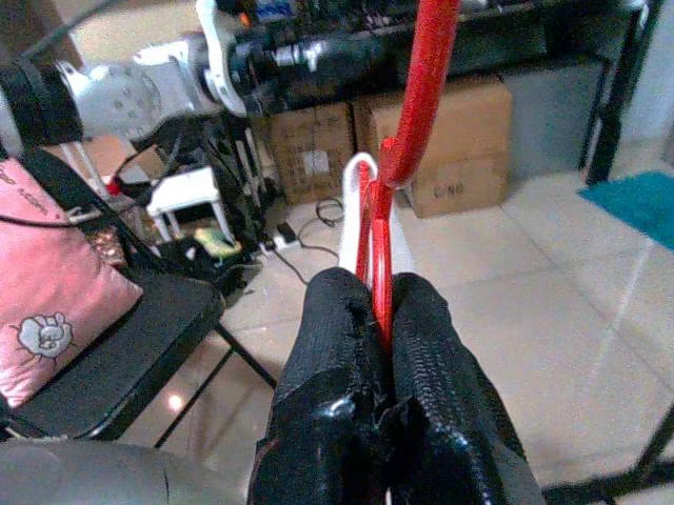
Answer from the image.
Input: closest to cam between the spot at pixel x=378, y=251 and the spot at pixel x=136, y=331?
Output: the spot at pixel x=378, y=251
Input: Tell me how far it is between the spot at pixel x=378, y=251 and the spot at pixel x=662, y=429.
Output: 34.1 inches
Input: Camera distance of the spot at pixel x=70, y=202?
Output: 33.7 inches
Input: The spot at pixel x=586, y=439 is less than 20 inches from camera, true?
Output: no
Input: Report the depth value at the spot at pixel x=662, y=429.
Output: 27.3 inches
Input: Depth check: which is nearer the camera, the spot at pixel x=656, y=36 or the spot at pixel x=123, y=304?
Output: the spot at pixel x=123, y=304
